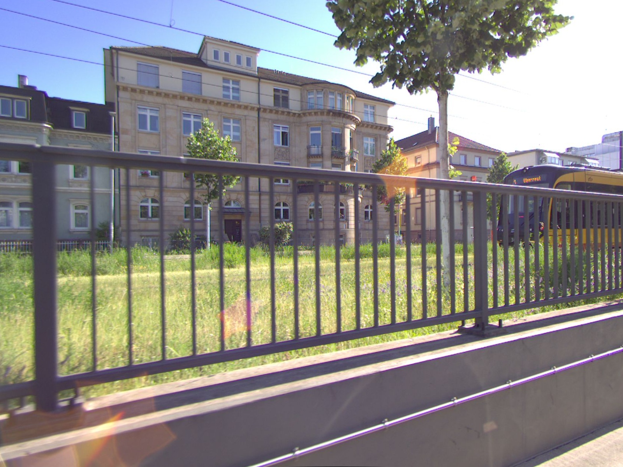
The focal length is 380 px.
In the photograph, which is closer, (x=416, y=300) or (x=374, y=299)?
(x=416, y=300)

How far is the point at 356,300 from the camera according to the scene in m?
5.21

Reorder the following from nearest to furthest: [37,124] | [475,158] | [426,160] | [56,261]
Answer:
1. [56,261]
2. [37,124]
3. [426,160]
4. [475,158]

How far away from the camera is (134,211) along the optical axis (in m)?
33.6

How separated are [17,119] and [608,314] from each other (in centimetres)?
3600

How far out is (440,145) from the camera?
4.43 metres

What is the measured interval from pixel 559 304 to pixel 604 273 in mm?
501

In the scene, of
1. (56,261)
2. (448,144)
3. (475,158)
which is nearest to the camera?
(448,144)

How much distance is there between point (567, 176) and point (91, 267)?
1572cm

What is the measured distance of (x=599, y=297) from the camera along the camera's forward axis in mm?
3770

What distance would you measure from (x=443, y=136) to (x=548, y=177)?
402 inches

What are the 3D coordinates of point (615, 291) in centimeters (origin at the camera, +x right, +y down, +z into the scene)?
(325, 60, 386)

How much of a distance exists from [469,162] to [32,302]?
53471 millimetres

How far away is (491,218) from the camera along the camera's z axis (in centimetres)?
269

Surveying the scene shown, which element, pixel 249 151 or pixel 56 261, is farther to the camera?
pixel 249 151

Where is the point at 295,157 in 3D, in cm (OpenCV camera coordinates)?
(-154, -755, 3999)

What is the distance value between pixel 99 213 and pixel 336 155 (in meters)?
22.0

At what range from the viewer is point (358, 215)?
138 ft

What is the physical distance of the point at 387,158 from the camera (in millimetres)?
20964

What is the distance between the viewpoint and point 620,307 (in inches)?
124

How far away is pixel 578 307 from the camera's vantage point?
3293mm

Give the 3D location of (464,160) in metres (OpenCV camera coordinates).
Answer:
(20.80, -9.56, 50.68)

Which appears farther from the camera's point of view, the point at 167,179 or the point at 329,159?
the point at 329,159
